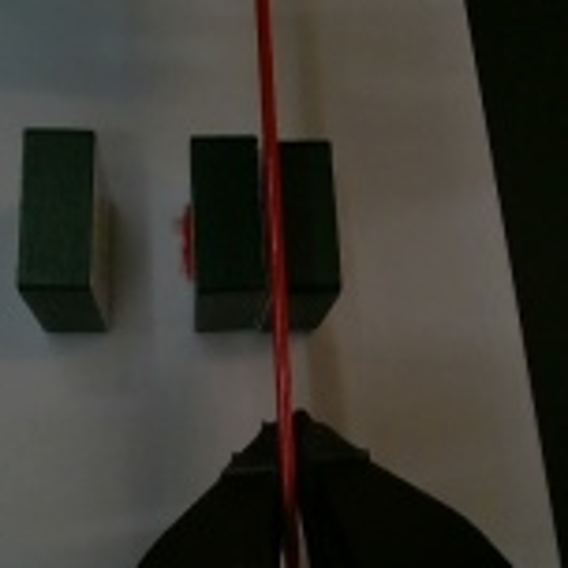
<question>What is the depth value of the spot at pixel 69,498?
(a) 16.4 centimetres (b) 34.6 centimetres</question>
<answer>a</answer>
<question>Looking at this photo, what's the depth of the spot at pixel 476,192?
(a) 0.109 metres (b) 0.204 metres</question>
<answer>b</answer>
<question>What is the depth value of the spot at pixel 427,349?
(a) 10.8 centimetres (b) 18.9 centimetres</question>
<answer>b</answer>
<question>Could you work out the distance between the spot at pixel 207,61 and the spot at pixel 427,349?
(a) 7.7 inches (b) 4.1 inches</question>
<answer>b</answer>
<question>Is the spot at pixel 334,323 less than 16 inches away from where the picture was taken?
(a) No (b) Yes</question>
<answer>b</answer>
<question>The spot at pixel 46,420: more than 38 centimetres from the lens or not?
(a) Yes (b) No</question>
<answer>b</answer>
